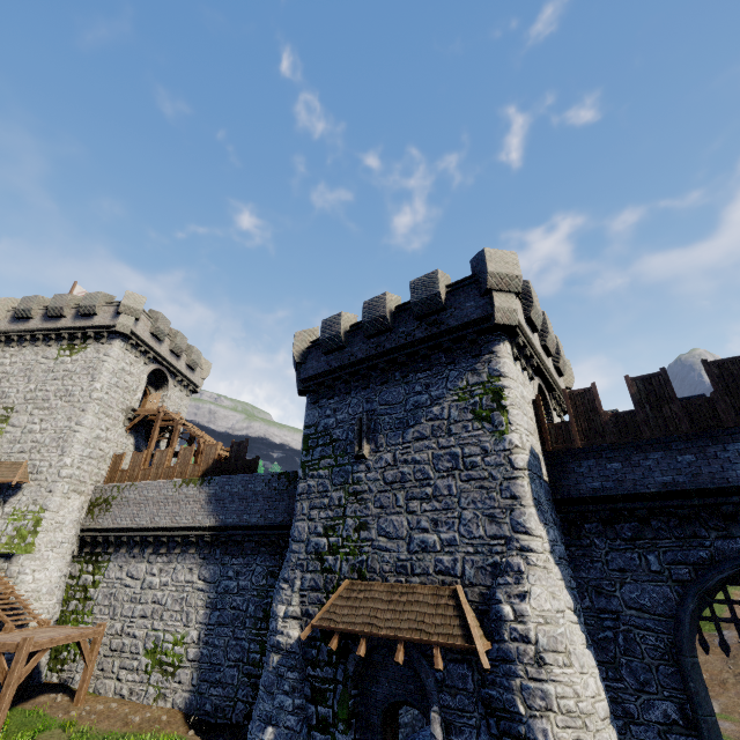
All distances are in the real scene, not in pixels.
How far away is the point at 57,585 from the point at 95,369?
12782 mm

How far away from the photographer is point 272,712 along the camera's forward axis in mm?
12336

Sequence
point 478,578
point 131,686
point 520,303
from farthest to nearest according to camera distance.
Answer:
point 131,686 > point 520,303 > point 478,578

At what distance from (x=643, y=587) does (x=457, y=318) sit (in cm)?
1017

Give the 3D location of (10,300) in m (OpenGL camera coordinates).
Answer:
(-27.20, 5.30, -28.03)

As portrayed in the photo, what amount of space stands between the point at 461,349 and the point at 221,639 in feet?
55.4

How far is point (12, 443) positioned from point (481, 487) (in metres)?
28.1

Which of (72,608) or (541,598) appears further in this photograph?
(72,608)

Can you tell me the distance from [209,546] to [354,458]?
33.6 feet

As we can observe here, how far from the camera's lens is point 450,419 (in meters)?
13.2

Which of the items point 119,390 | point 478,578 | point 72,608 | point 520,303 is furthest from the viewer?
point 119,390

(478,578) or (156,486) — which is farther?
(156,486)

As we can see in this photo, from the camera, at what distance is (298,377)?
18.4 meters

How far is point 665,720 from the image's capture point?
31.9 ft

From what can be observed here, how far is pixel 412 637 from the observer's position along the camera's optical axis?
1019 centimetres

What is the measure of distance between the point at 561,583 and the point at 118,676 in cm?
2109

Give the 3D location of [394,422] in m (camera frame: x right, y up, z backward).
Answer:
(0.98, -2.07, -14.55)

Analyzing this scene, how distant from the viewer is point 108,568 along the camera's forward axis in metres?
21.0

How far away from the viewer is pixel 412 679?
10.9 m

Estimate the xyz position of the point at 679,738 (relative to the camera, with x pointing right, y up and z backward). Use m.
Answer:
(7.91, -9.42, -9.46)

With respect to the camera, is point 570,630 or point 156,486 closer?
point 570,630

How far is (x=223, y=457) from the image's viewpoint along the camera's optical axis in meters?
22.2

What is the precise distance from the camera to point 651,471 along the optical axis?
1150 centimetres
